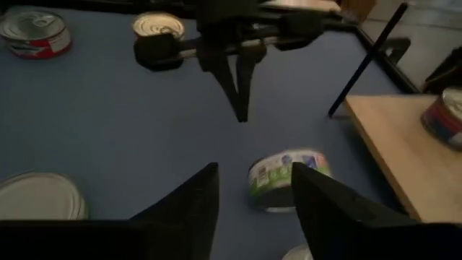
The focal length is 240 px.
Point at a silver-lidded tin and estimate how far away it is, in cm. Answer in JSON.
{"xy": [154, 22], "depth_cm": 39.3}
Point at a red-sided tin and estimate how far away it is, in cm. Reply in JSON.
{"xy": [34, 32], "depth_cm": 33.7}
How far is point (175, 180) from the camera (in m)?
0.270
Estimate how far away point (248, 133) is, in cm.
33.4
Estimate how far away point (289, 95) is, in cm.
40.3
